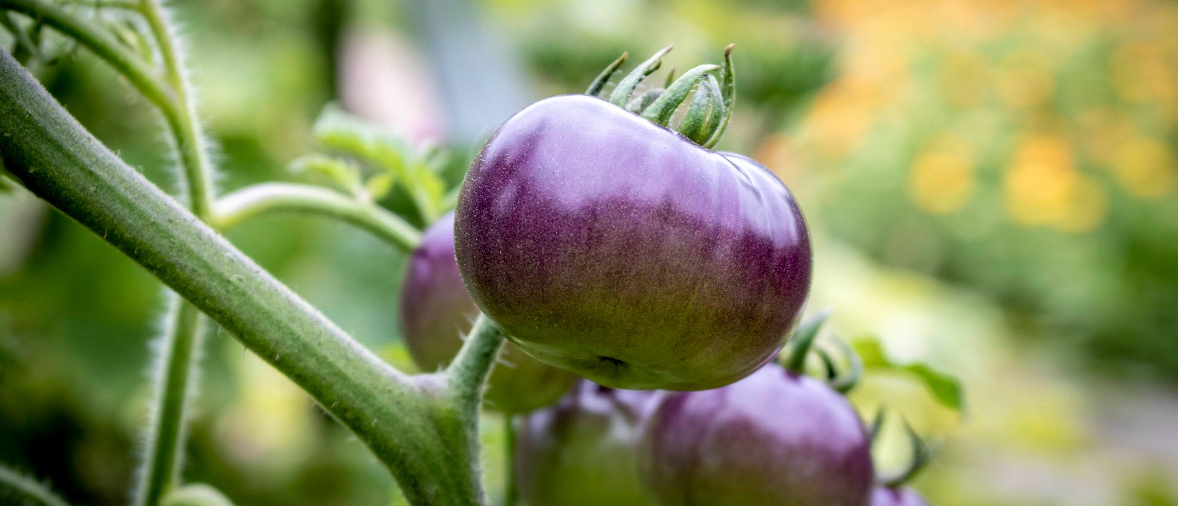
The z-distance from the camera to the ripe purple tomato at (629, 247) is 21.3 cm.
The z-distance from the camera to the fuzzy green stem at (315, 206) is 32.7 cm.
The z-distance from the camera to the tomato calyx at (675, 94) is 23.0 cm.
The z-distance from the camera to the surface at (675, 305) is 21.6 cm.
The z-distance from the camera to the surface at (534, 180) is 21.7 cm.
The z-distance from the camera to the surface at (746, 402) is 29.8 cm.
